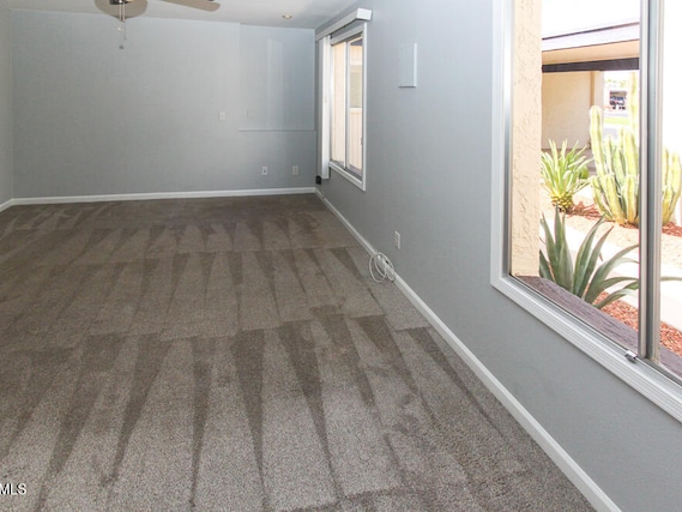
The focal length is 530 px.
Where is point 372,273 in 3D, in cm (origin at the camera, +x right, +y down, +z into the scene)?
(23, 13, 397)

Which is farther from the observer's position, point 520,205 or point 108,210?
point 108,210

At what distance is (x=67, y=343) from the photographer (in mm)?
2747

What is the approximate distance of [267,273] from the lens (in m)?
3.96

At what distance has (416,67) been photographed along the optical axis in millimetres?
3192

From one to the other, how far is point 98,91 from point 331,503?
20.7ft

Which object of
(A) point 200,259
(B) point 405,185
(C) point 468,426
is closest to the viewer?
(C) point 468,426

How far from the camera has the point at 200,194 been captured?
278 inches

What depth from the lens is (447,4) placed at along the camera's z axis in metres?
2.72

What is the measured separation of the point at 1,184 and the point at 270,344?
4981 mm

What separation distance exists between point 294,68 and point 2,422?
606cm

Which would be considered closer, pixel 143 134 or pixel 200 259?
pixel 200 259

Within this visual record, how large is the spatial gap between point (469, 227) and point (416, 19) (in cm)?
143

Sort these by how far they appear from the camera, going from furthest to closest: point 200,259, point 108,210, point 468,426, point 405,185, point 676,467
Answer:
point 108,210 > point 200,259 > point 405,185 > point 468,426 > point 676,467

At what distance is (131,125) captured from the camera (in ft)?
21.8

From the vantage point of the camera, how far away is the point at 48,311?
317cm

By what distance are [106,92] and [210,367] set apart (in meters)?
5.25

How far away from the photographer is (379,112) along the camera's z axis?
407cm

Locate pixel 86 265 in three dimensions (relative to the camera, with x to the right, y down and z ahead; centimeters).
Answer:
(-200, 8, 410)

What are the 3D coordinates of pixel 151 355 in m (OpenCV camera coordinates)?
(-0.96, 0.50, 2.65)

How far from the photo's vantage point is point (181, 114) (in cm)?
680

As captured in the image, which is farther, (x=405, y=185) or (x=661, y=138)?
(x=405, y=185)

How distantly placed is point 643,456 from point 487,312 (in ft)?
3.24
